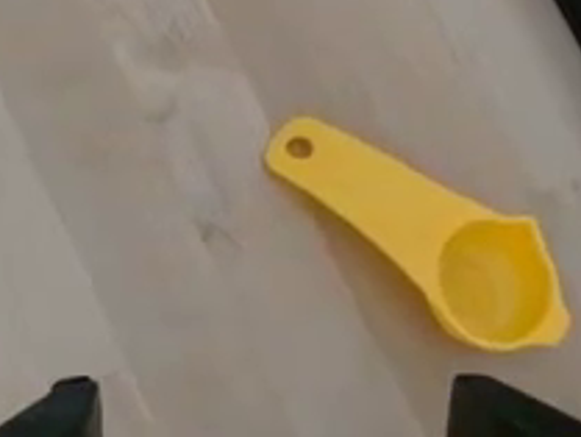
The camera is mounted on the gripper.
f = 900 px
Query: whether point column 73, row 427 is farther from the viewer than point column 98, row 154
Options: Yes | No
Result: No
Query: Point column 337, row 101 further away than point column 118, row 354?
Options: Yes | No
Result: Yes
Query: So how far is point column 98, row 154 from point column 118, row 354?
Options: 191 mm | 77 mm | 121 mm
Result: 77 mm
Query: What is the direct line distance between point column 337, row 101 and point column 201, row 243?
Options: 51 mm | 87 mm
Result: 87 mm
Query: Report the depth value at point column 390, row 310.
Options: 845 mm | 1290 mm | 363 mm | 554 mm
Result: 363 mm
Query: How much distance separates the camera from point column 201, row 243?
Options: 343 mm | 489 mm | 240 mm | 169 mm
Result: 343 mm
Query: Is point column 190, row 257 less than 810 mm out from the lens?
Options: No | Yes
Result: Yes
